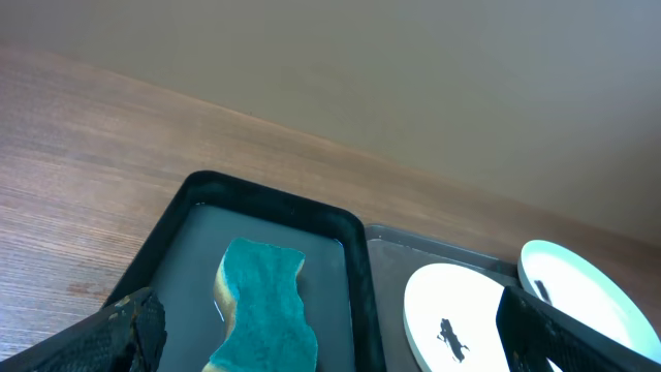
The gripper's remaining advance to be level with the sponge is 80 mm.
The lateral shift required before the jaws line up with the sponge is 39 mm to the left.
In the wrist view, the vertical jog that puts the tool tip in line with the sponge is 117 mm down.
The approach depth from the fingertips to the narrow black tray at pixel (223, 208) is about 238 mm.
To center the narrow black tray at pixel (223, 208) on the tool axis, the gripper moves 114 mm to the left and 104 mm down.
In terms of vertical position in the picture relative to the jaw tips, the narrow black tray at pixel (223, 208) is further up.
